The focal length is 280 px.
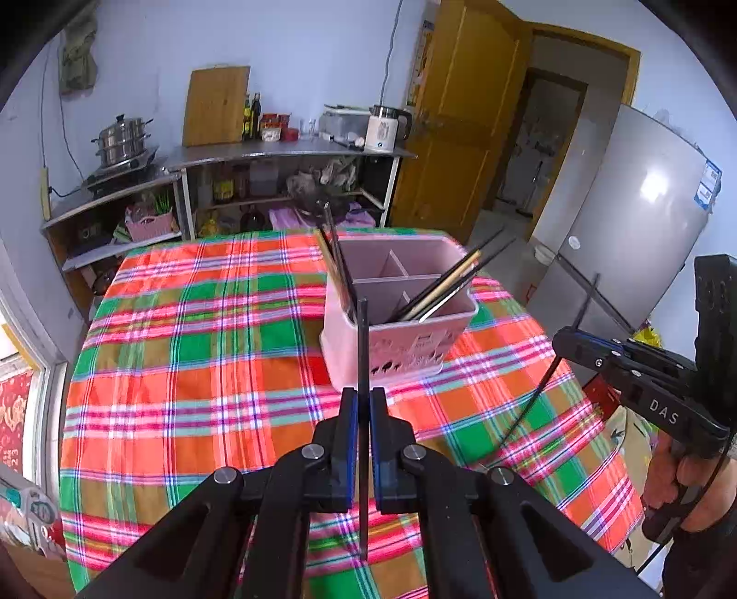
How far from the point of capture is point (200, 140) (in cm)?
104.8

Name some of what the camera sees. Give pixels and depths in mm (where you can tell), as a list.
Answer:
- pink utensil holder [392, 317]
- plaid tablecloth [207, 368]: 294 mm
- steamer pot [122, 138]
- wooden door [461, 115]: 1270 mm
- black chopstick [363, 345]
- kettle [384, 128]: 1104 mm

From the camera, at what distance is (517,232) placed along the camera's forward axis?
2.798 m

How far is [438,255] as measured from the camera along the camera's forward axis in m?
0.325

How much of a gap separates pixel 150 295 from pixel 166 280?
4.4 cm

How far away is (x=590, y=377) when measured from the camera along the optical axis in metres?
0.954

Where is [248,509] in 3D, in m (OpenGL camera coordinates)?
(-0.032, -0.052, -0.061)

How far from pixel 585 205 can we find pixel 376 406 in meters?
1.220

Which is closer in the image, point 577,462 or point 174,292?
point 577,462

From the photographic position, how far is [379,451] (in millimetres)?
81

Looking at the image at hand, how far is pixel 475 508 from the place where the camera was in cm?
6.3

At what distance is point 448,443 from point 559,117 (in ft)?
12.585

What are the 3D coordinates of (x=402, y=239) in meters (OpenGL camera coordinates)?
(0.041, 0.091, -0.302)

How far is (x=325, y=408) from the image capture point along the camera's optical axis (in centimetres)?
29.4

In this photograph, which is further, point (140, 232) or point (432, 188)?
point (432, 188)

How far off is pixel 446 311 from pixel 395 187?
54.76 inches

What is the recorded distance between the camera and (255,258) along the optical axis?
0.469m

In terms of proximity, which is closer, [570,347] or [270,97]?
[570,347]
